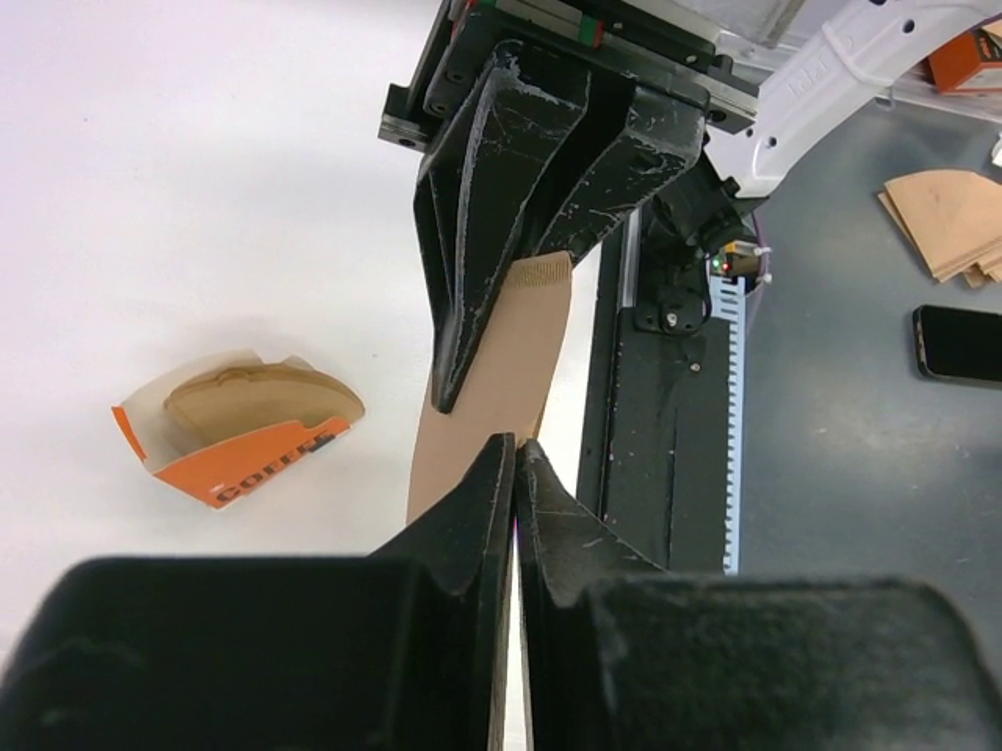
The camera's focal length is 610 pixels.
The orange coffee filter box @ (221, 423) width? Something like 14.4 cm.
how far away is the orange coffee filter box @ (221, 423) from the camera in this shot The depth is 44.2 cm.
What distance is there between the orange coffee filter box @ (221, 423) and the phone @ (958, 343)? ~72.0 cm
